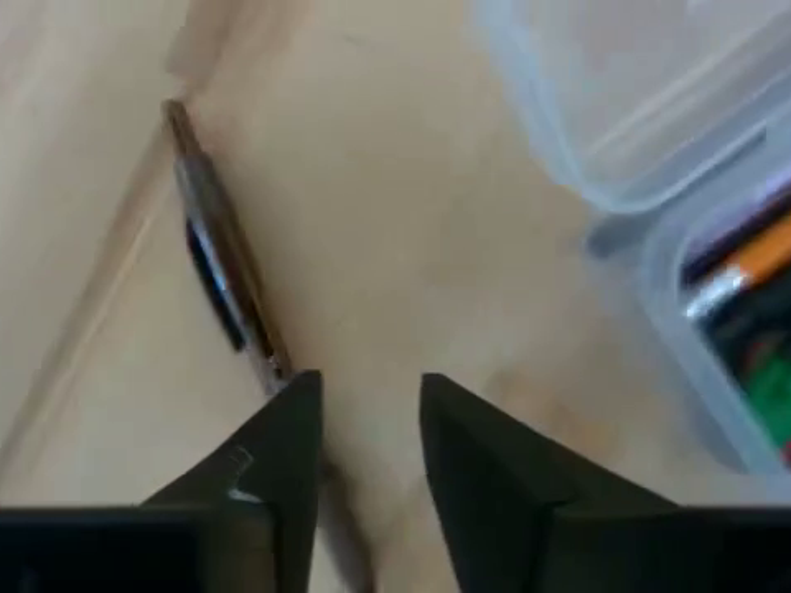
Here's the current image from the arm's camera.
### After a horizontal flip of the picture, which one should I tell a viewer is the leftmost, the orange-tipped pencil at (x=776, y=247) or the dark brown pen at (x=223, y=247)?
the orange-tipped pencil

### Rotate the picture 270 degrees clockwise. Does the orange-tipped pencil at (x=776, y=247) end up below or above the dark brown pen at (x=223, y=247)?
above

